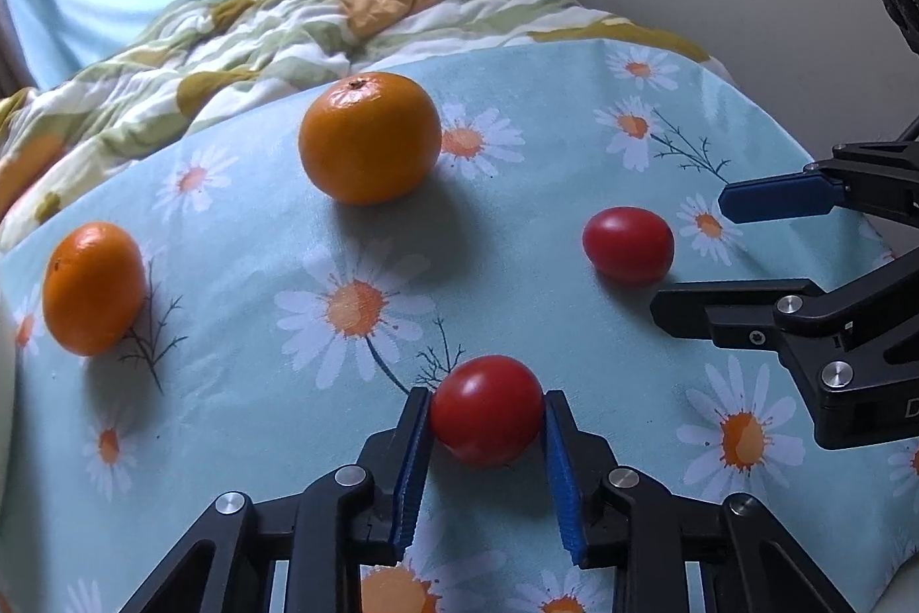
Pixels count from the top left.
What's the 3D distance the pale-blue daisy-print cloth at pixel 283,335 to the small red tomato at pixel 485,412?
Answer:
8.3 centimeters
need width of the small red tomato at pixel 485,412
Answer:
3.1 centimeters
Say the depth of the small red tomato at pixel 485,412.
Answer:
10.3 centimeters
